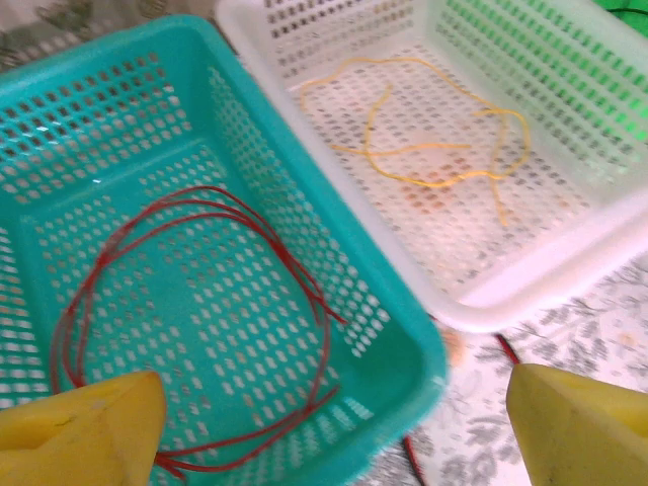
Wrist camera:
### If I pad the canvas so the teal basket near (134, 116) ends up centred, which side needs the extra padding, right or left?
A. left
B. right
A

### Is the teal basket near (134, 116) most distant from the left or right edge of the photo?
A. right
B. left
A

